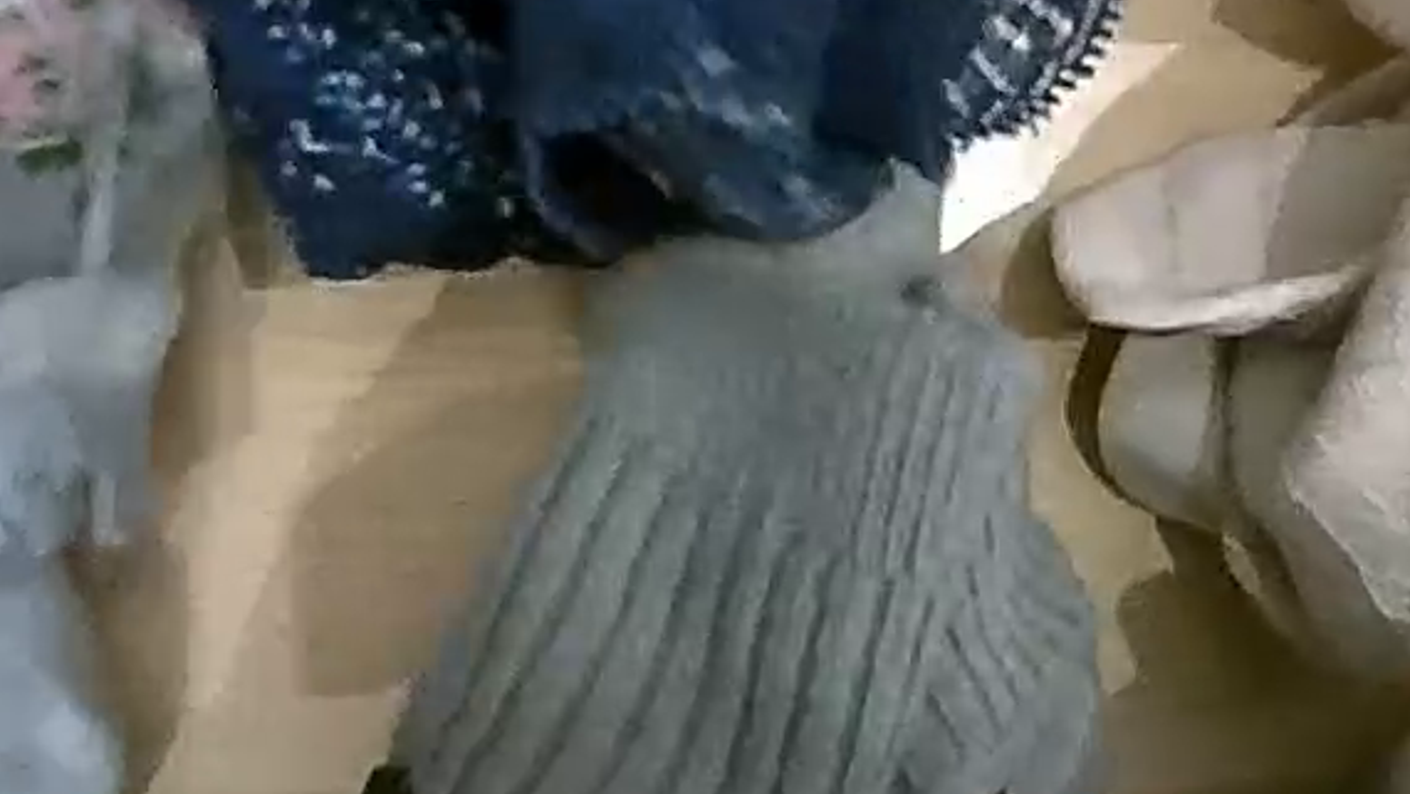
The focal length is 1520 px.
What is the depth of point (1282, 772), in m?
0.176
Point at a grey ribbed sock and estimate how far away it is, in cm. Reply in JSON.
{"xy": [765, 641], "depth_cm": 10.7}
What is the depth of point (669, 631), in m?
0.109
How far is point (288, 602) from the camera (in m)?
0.155
